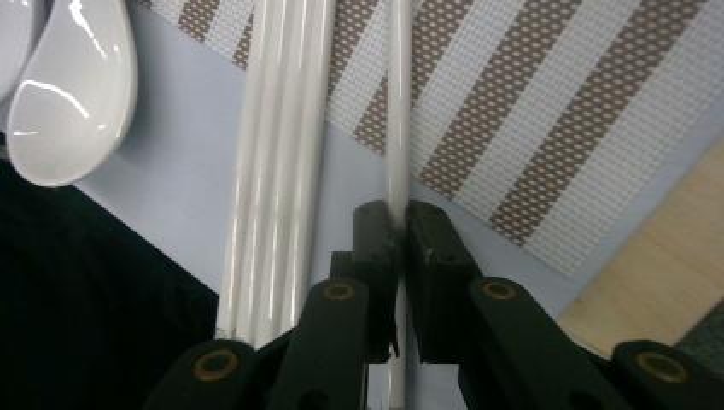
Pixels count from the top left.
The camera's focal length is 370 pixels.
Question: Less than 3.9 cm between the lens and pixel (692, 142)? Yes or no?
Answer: No

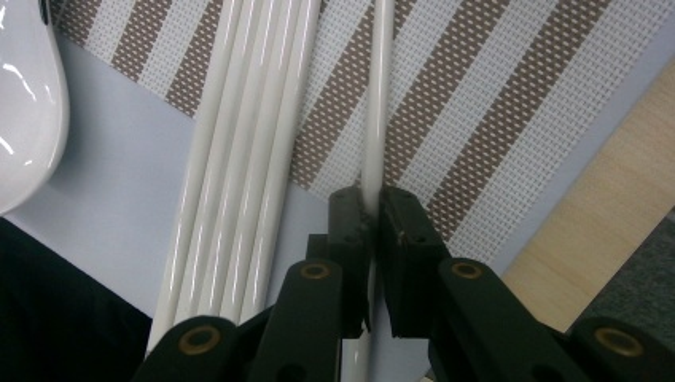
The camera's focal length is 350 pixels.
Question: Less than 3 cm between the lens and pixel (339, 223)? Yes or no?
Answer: No

